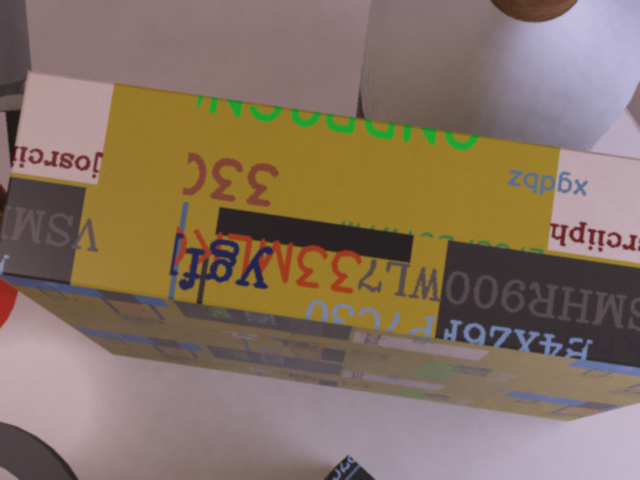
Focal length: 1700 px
camera depth of the spot at pixel (500, 7) - 46.8 cm
z offset the spot at pixel (173, 51) from the spot at pixel (287, 270) - 30.5 cm
the spot at pixel (398, 221) camera range - 46.8 cm
far object the spot at pixel (263, 157) vs the spot at pixel (1, 456) - The spot at pixel (1, 456)
